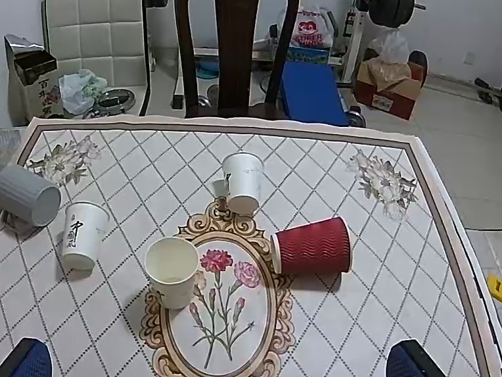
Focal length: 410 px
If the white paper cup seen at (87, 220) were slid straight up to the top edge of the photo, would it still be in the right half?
no

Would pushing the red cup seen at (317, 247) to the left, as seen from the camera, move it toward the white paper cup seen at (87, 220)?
yes

